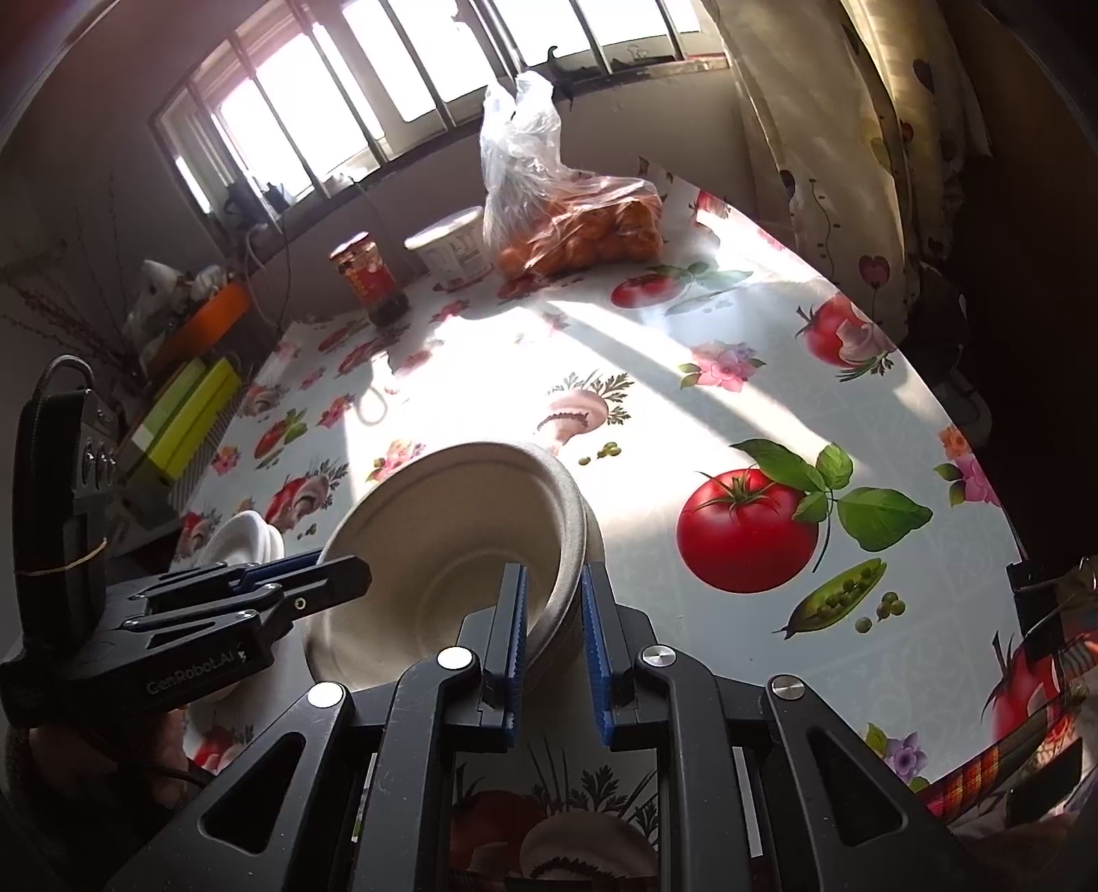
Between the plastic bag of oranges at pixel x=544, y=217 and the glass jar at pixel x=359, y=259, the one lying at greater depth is the glass jar.
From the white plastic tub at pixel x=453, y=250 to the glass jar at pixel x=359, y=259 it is 0.136 m.
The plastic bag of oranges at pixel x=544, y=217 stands 0.198 m high.
